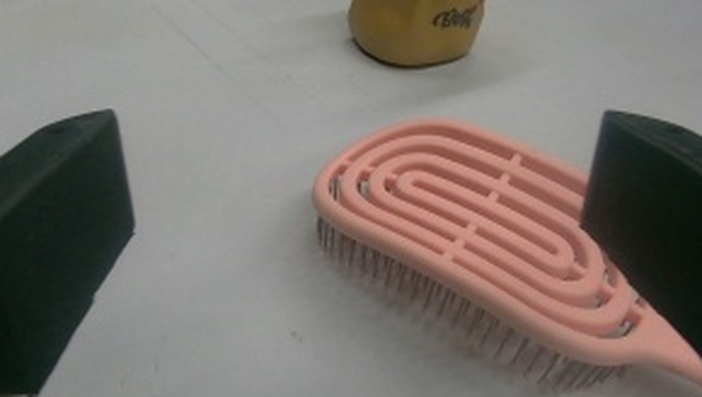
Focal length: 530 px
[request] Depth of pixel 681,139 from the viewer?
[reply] about 8.5 cm
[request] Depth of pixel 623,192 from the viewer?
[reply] about 9.1 cm
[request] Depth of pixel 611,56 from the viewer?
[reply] about 37.6 cm
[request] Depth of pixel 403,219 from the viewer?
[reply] about 16.9 cm
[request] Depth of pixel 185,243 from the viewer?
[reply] about 19.1 cm
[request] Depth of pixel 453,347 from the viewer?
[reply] about 17.3 cm
